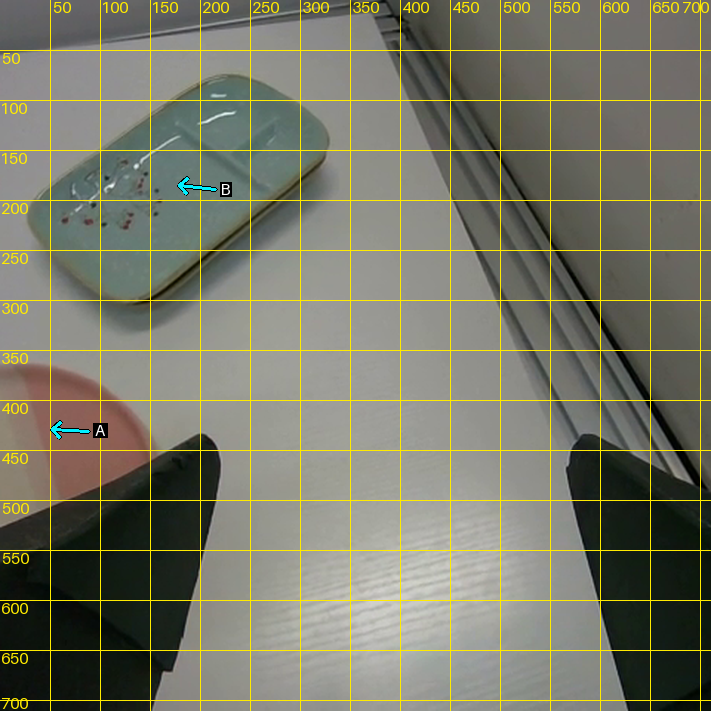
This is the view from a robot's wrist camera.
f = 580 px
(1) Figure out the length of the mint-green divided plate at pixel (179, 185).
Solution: 220 millimetres
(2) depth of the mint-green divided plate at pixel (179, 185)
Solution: 452 millimetres
